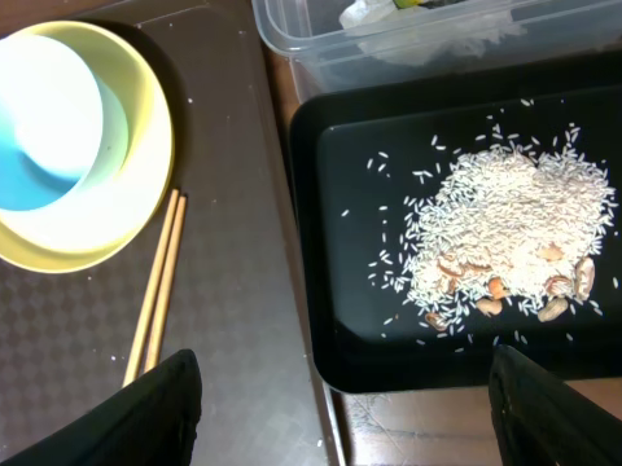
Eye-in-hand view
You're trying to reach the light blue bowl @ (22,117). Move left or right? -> Looks like left.
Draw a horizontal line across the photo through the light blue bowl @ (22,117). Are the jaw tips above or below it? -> The jaw tips appear below the light blue bowl @ (22,117) in the photo.
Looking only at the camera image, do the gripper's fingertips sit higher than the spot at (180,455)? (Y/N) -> Y.
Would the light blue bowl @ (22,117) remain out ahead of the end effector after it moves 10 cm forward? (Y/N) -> Y
